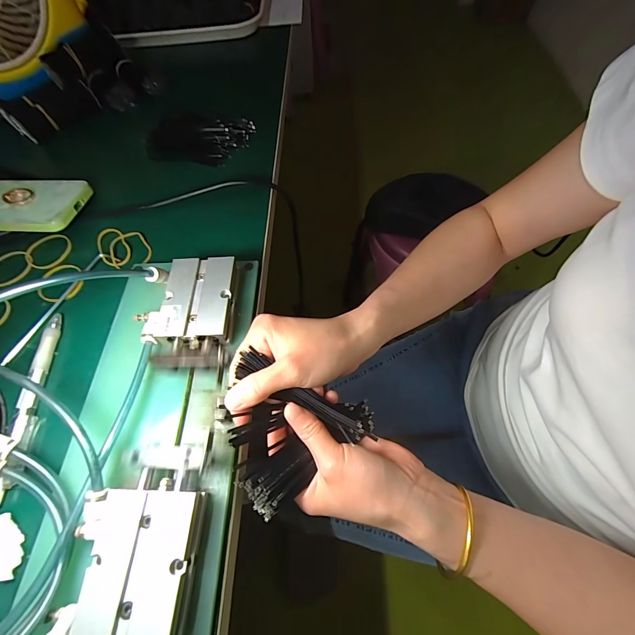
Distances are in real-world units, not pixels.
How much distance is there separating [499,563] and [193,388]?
0.236 metres

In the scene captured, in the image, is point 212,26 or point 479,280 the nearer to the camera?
point 479,280

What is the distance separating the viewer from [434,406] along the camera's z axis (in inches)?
17.57

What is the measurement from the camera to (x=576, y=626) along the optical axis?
0.624 ft

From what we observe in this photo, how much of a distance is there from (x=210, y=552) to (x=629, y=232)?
0.310 meters

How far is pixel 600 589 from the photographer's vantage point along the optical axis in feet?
0.650

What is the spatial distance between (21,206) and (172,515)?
0.349 m

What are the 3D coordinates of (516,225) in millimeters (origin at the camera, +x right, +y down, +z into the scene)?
(178, -82, 290)

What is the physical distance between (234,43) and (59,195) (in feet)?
1.306

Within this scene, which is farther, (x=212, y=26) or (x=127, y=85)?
(x=212, y=26)

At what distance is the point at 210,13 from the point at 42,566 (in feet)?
2.211

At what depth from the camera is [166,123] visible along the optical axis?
0.394 meters

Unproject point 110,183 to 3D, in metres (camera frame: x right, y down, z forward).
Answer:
(-0.246, -0.159, 0.384)

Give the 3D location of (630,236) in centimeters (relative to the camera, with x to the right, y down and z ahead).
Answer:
(17.5, -4.5, 18.1)

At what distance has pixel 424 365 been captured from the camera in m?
0.455

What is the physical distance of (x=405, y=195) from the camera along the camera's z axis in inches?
26.75

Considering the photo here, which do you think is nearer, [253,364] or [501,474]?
[253,364]

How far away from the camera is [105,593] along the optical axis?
0.576ft

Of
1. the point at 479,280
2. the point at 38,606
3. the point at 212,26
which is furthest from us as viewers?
the point at 212,26

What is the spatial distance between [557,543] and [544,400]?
10.3 centimetres

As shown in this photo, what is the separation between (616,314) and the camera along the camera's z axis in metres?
0.182

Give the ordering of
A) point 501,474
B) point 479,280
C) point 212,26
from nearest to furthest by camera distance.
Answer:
point 479,280, point 501,474, point 212,26

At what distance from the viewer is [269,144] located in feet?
1.360
